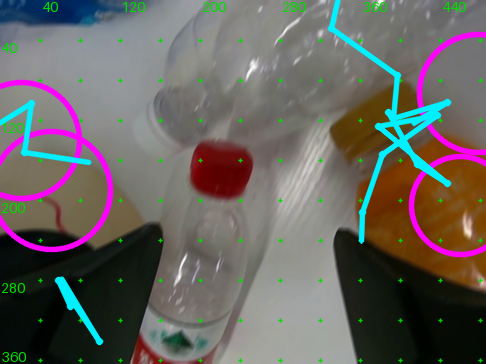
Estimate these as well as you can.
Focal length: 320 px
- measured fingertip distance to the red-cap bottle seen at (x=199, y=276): 7 cm
